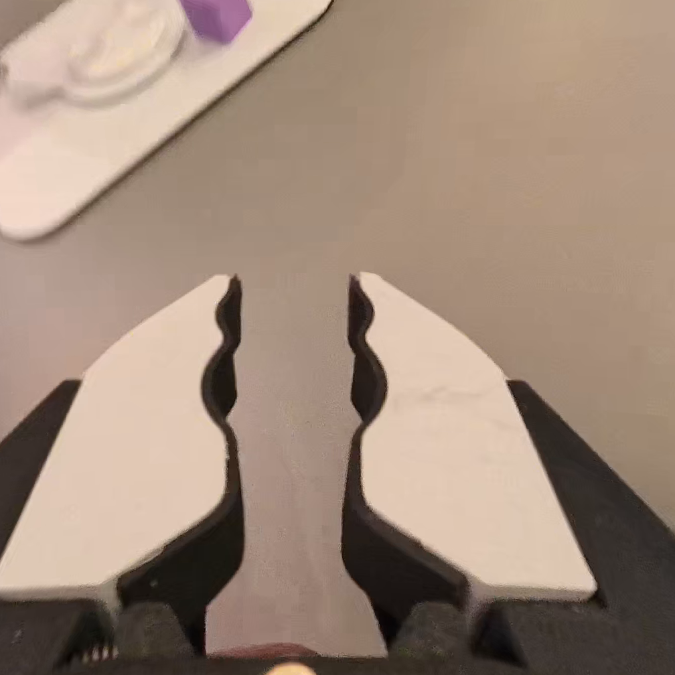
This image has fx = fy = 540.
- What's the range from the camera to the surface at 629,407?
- Depth: 179 millimeters.
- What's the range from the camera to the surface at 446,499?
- Depth: 74 millimeters.
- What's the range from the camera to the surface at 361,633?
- Depth: 168 millimeters.
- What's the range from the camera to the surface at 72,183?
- Depth: 272 millimeters.
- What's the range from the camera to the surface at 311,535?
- Depth: 183 millimeters.
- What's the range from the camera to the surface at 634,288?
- Depth: 194 millimeters.
